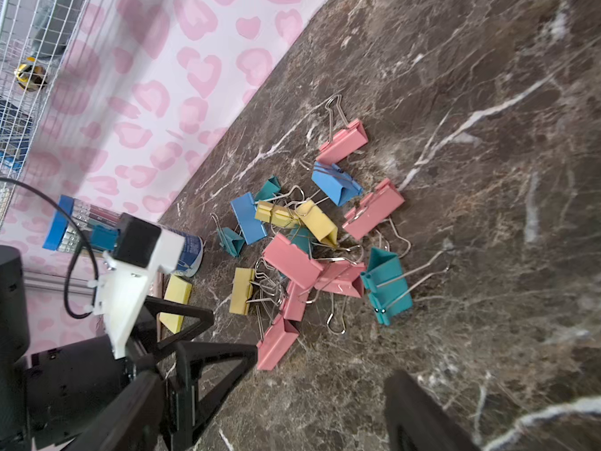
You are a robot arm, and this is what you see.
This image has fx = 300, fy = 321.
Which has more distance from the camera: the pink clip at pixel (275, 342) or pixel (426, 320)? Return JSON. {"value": "pink clip at pixel (275, 342)"}
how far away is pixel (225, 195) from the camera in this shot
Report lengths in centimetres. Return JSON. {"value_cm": 46.8}
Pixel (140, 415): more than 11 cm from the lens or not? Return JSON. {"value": false}
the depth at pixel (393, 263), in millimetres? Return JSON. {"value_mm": 209}
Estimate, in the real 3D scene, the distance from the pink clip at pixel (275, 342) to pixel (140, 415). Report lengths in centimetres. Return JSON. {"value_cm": 22.1}
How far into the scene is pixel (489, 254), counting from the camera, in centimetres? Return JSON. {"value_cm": 21.2}
